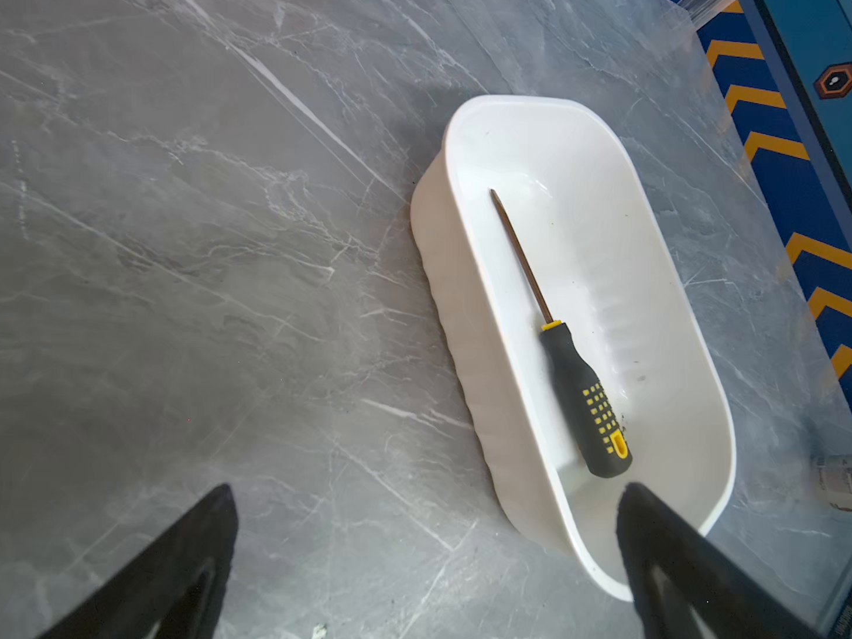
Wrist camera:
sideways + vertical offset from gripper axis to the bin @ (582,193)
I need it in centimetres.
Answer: 11.6 cm to the right, then 1.1 cm up
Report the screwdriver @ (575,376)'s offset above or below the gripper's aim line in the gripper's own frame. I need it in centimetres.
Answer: 7.5 cm down
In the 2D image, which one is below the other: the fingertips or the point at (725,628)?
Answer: the point at (725,628)
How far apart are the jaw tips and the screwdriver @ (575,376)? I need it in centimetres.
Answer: 18.3 cm
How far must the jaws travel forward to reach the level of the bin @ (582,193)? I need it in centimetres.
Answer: 23.4 cm
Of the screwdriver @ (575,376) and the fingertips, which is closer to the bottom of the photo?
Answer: the fingertips
